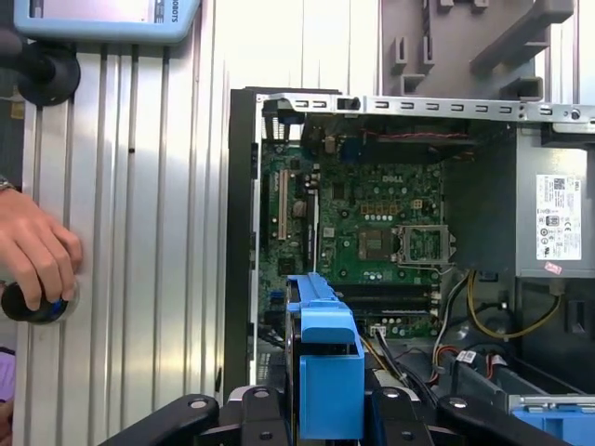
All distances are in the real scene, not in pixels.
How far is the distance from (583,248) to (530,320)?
0.513 ft

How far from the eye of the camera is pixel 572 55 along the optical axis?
1.652ft

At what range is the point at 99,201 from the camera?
0.475 m

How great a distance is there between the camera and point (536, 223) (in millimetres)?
332

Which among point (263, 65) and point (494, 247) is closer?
point (494, 247)

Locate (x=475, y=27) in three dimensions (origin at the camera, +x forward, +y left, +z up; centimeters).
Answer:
(49.1, -24.2, 27.1)

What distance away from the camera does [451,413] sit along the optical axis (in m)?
0.108

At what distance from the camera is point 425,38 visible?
1.521ft

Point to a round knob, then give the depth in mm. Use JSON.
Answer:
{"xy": [46, 315], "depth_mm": 433}

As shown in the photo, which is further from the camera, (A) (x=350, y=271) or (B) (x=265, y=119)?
(A) (x=350, y=271)

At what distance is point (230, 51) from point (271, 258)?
0.919 feet

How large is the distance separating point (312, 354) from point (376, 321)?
35.3 cm

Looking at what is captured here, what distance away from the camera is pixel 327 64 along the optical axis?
49.1 centimetres

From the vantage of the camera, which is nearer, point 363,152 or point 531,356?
point 363,152

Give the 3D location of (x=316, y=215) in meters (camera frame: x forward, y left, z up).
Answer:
(0.395, -0.022, 0.014)

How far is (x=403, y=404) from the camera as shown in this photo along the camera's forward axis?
107mm

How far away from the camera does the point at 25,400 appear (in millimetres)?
459

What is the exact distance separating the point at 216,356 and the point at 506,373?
341 mm
